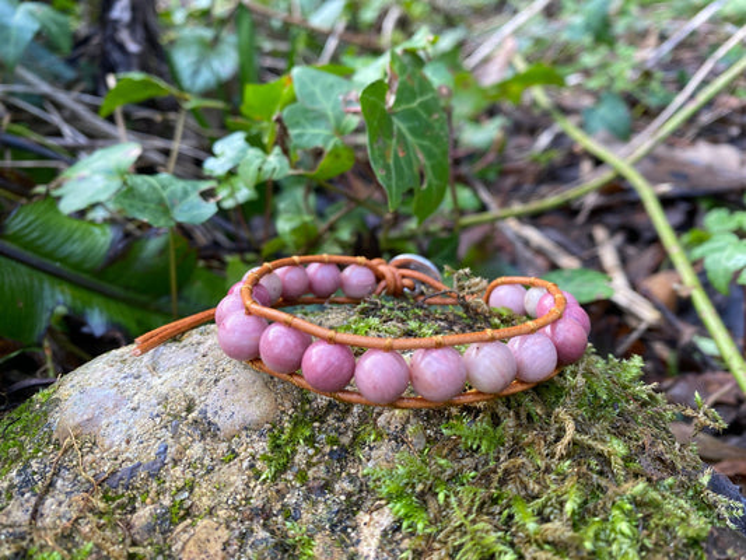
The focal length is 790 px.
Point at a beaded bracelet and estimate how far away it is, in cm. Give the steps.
Location: (379, 356)
Edges: (144, 335), (581, 352)
Size in the image = sqrt((581 - 144)**2 + (352 - 335)**2) = 437 px
Actual size ~ 6.8 cm
Distance = focal length * actual size / size in the image = 790 * 6.8 / 437 = 12.3 cm
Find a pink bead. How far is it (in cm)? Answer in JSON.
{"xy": [381, 375], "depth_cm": 11.7}
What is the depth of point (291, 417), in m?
0.12
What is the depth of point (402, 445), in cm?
12.0
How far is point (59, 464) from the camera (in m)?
0.12
